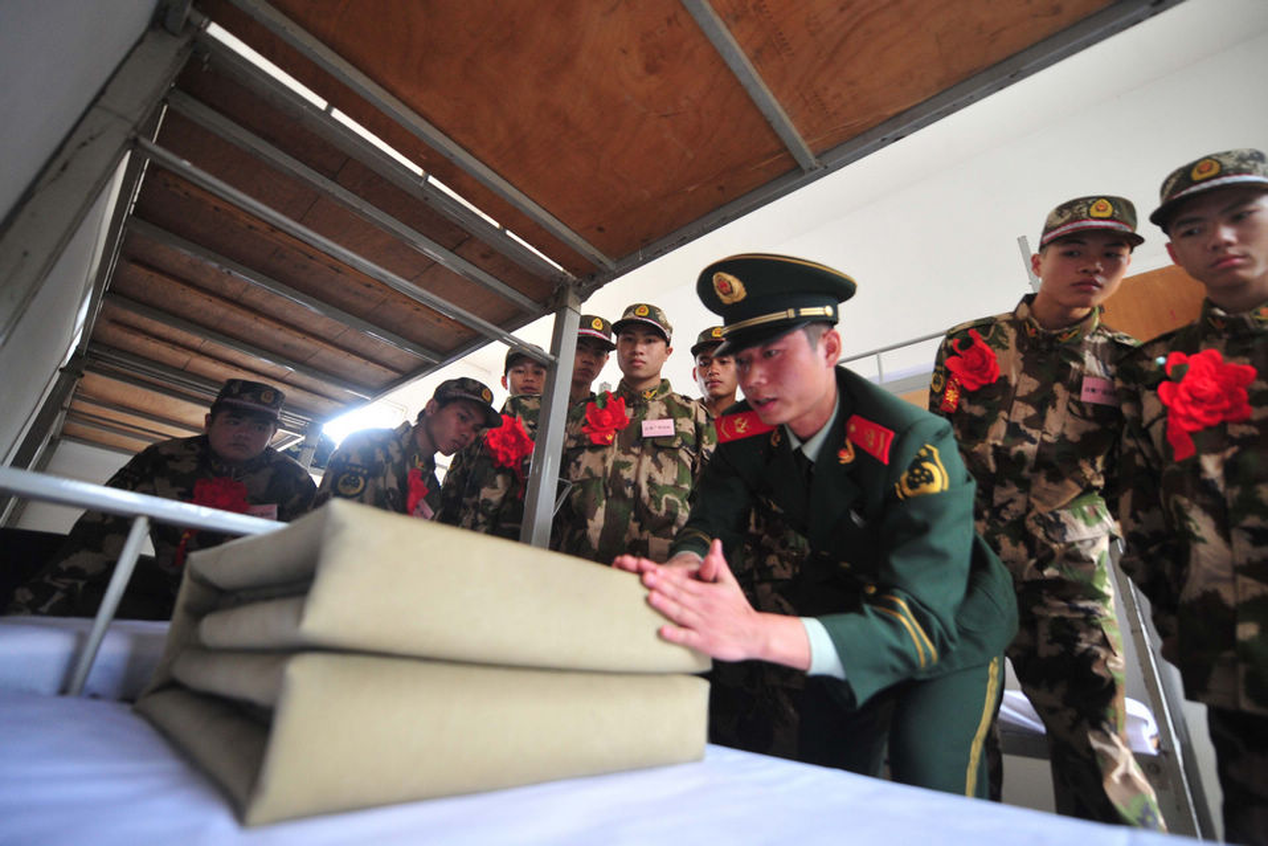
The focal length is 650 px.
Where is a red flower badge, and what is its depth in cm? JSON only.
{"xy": [1202, 396], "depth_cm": 116.0}
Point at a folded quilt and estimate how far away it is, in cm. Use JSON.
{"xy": [414, 667], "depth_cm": 50.1}
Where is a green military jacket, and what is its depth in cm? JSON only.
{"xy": [864, 538], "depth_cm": 98.2}
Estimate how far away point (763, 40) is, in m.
1.100
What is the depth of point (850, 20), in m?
1.063
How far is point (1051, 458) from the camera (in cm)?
142.4
